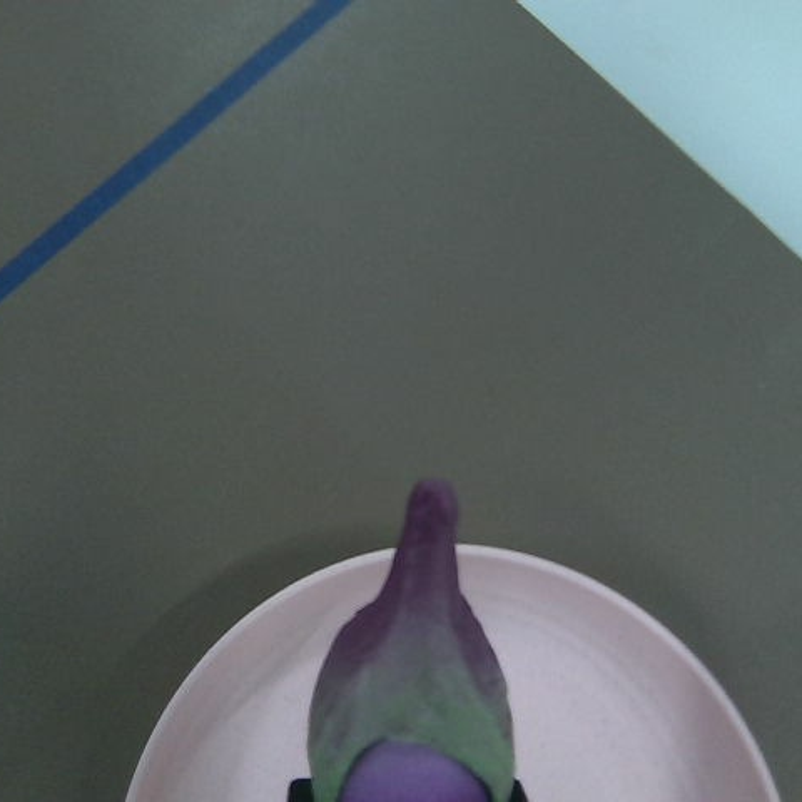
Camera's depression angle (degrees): 78
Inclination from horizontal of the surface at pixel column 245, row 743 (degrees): 24
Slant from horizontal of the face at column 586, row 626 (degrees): 41
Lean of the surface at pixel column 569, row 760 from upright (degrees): 80
